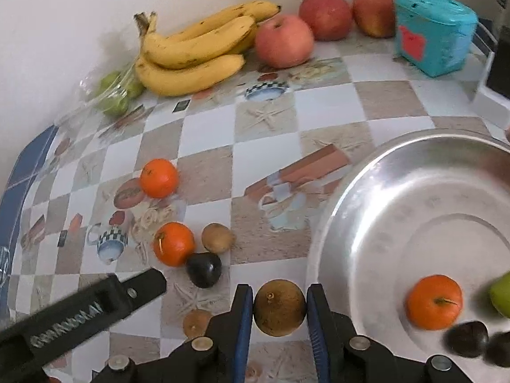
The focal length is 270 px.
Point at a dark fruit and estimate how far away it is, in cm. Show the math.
Pixel: (203, 269)
Endpoints: (203, 252), (203, 289)
Size in the image = 289 − 252 = 37 px
True size ≈ 2.8 cm
Distance = focal length × true size ÷ size in the image = 270 × 2.8 ÷ 37 = 20.4 cm
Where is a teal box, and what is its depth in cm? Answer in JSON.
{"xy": [434, 34], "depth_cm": 19.2}
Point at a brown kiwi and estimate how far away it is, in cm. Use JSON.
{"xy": [280, 314], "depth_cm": 11.0}
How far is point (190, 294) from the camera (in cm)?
21.0
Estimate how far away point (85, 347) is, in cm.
21.2
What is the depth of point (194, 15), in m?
0.33
